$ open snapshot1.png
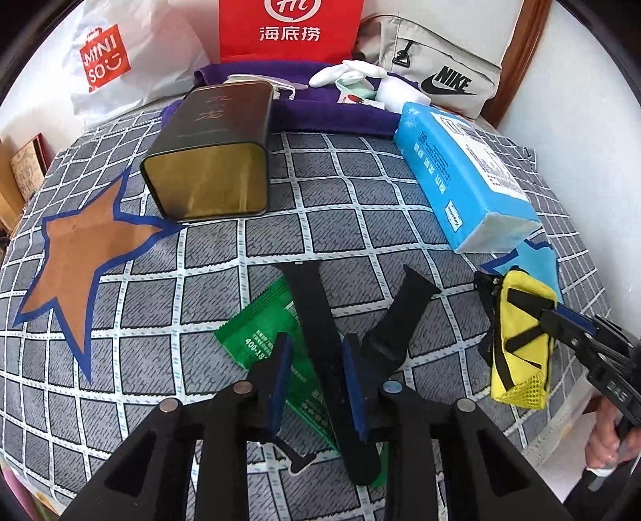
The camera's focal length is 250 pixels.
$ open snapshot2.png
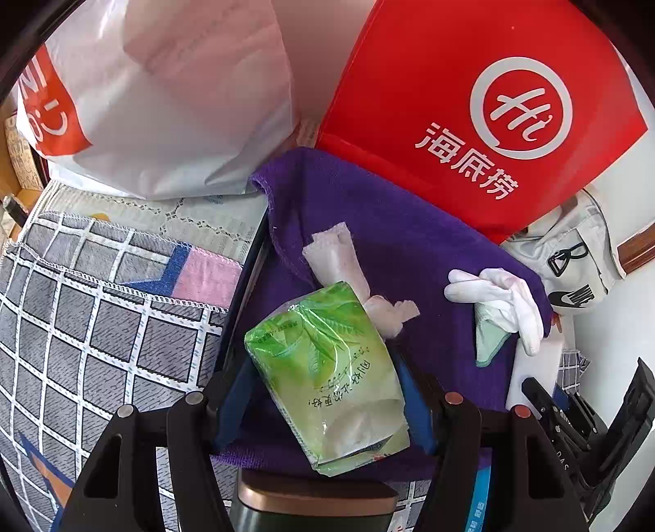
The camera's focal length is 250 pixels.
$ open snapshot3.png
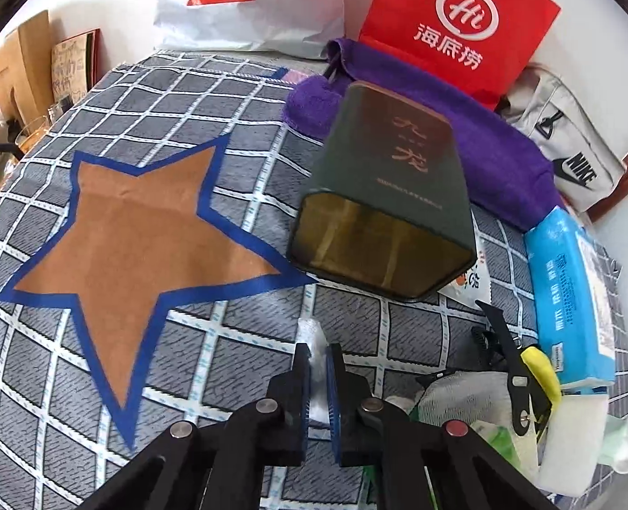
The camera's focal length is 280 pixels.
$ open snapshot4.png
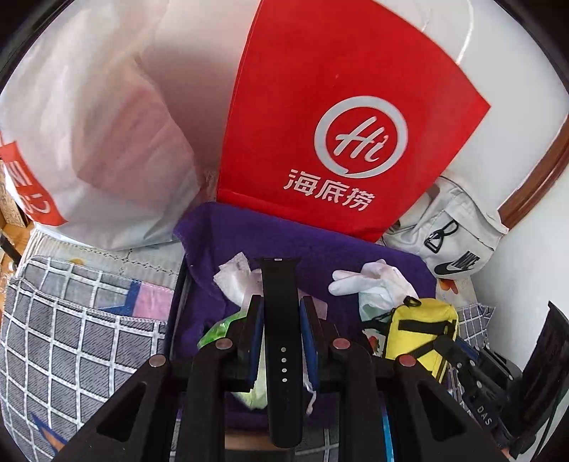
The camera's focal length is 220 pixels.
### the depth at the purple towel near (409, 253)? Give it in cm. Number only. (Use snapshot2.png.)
20.6

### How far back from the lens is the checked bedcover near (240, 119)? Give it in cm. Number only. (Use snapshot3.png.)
19.7

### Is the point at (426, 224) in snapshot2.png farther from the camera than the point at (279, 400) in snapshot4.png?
Yes

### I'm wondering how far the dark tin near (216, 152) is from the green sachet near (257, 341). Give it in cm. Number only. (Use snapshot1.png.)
10.4

